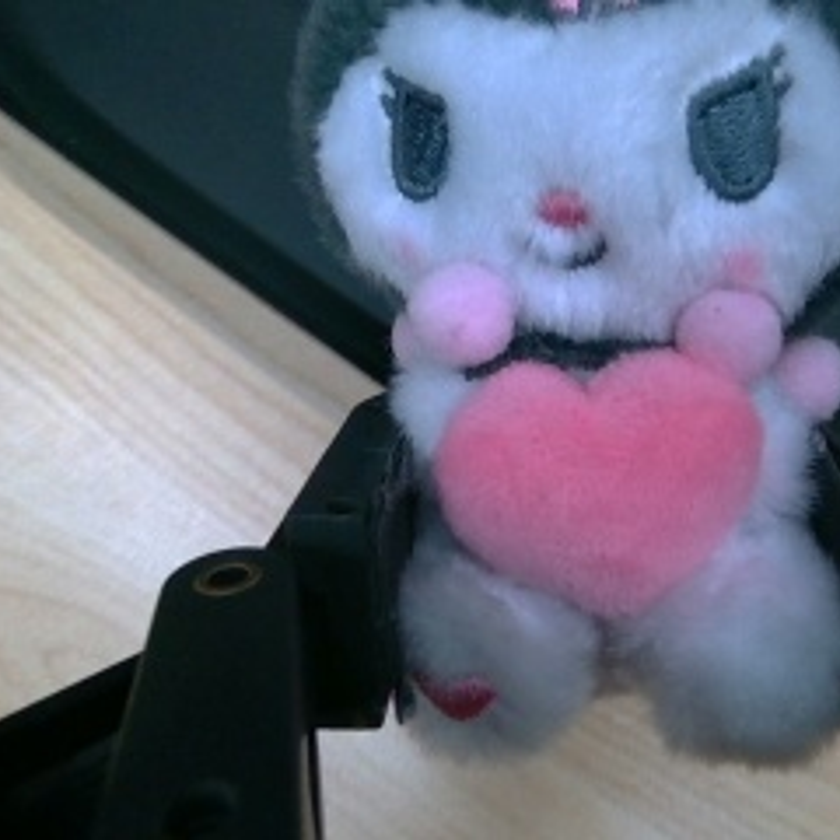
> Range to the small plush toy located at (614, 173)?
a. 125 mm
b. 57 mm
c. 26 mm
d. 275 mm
b
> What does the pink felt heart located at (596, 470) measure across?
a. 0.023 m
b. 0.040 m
a
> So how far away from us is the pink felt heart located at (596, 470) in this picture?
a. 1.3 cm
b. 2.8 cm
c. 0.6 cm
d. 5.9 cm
d
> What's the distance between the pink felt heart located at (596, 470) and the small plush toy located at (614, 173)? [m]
0.023 m.
